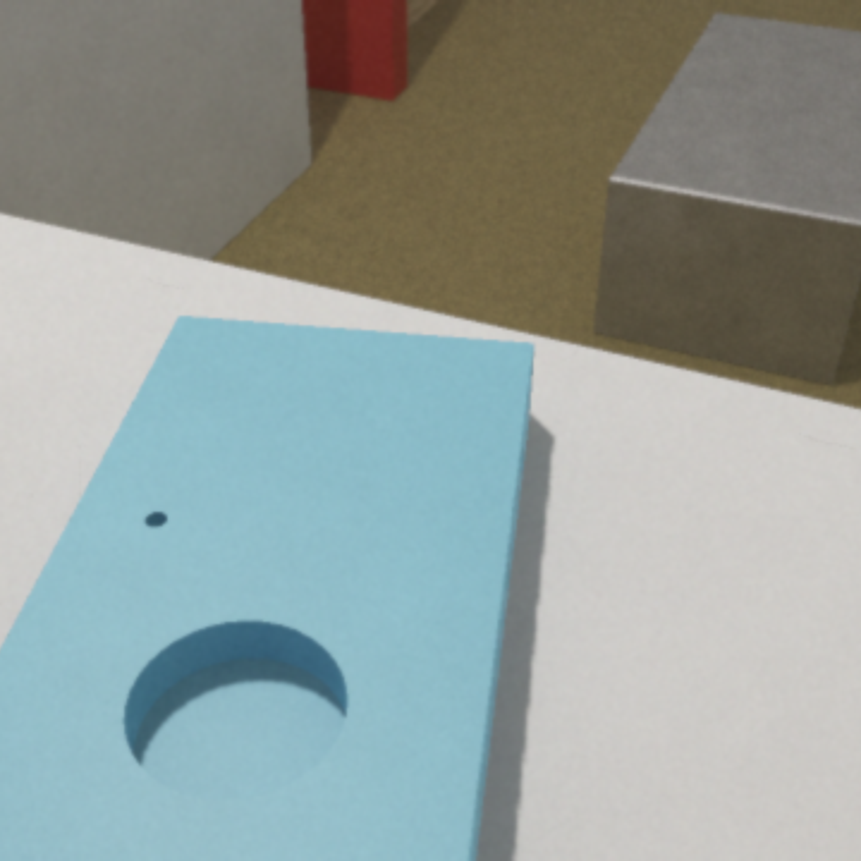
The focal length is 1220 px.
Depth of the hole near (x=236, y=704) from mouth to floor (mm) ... 13
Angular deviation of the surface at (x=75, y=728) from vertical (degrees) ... 90
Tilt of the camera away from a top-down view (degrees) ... 51
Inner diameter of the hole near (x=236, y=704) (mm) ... 47
